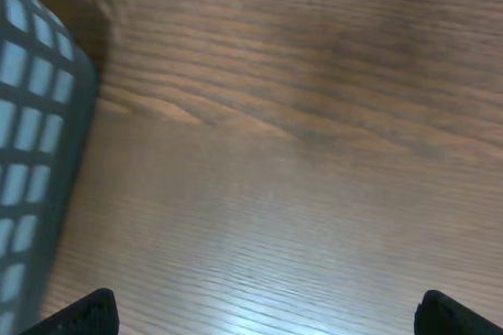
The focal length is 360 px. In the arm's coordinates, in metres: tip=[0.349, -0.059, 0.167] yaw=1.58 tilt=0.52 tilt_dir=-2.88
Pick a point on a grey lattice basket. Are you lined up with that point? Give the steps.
Grey lattice basket: at (3, 76)
Spot straight below the gripper: (297, 239)
Offset right in the picture ≈ -0.157 m
Offset up in the picture ≈ 0.096 m
Picture right, in the arm's axes = (cos(yaw), sin(yaw)) = (cos(1.58), sin(1.58)) = (-0.009, 1.000)
Picture up, in the arm's axes = (-sin(yaw), cos(yaw)) = (-1.000, -0.009)
Move = offset right × picture right + offset up × picture up = -0.157 × (-0.009, 1.000) + 0.096 × (-1.000, -0.009) = (-0.095, -0.158) m
Target = tip + move = (0.349, -0.059) + (-0.095, -0.158) = (0.254, -0.217) m
Distance to move = √((-0.095)² + (-0.158)²) = 0.184 m
Lined up (within 0.02 m)? 0.184 ≥ 0.02, so no
